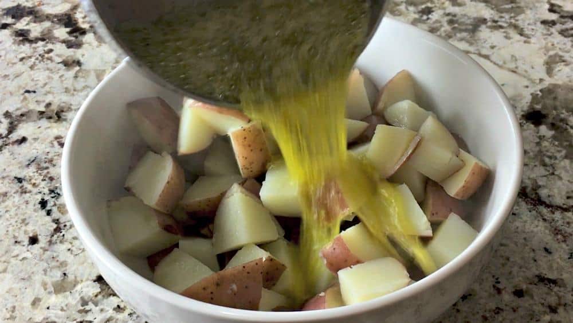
- I need to know: is the red potato at <231, 287> over 20 cm from the camera?
- yes
- distance camera the potato cube with red skin at <439, 203>
(in cm) Tell me briefly.
- Somewhere near 47.0 cm.
- how far away is the white potato flesh at <372, 280> from the camera in this shot
(in cm) Tell me briefly.
- About 41.1 cm.
- Point <7, 264> is how far from the camera? (in cm) Answer in a sentence.
- The camera is 50.2 cm from point <7, 264>.
- Estimate how far from the lens point <42, 111> is. (in cm) Answer in a sentence.
- Its depth is about 60.4 cm.
- Which has more distance from the camera: point <122, 119> or point <175, 67>? Tell me briefly.
- Point <122, 119>, I'd say.
- Report the point-to-point distance between the white potato flesh at <372, 280> and the red potato at <231, 287>. (in cm) Tell me briefly.
- Around 6.7 cm, point to point.
